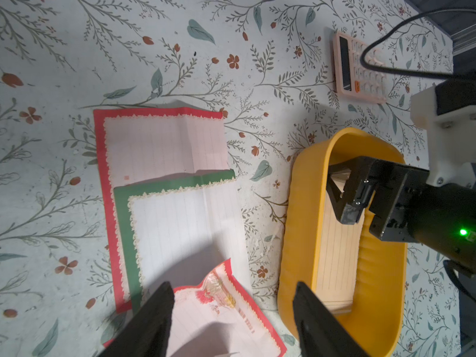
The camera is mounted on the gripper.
<question>The pink calculator would end up on which side, left or right, if the picture were turned through 180°?
(A) left
(B) right</question>
<answer>A</answer>
<question>For the longest reach from an image edge to the pink calculator, should the arm enter from the right or left edge?
(A) right
(B) left</question>
<answer>B</answer>
